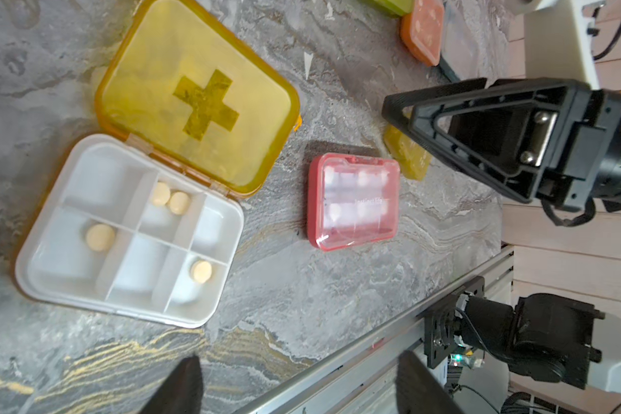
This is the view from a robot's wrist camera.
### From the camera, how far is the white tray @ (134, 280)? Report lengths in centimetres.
15 cm

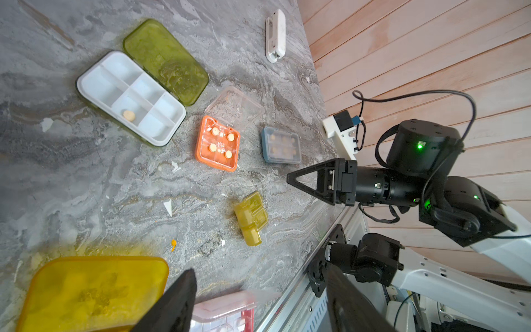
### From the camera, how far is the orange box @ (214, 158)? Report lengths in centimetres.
27 cm

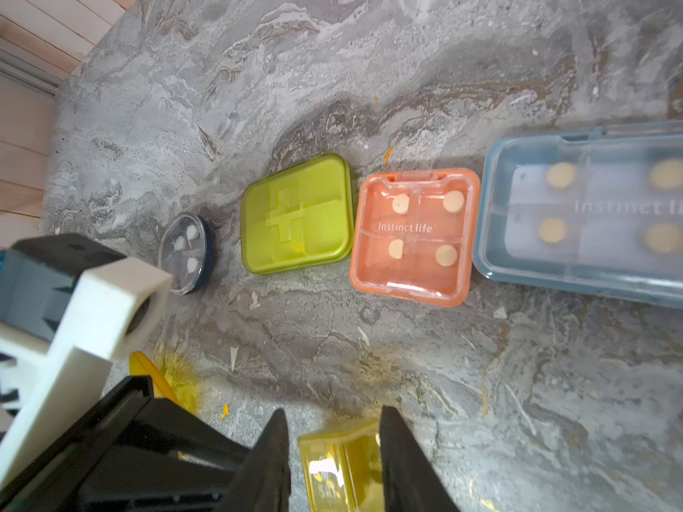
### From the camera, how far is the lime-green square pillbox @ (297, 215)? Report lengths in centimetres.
21 cm

